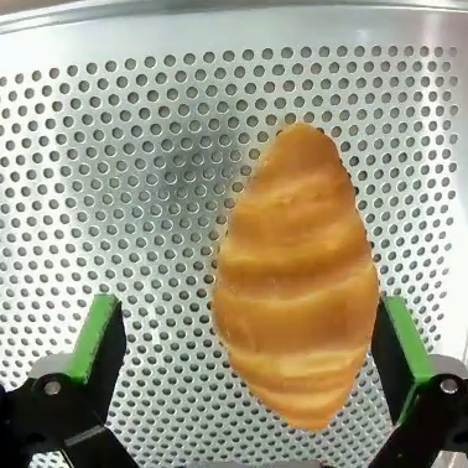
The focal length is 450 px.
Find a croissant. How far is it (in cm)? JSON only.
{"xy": [295, 295], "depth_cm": 15.8}
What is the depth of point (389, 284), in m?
0.216
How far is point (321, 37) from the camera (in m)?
0.184
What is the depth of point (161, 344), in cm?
20.6
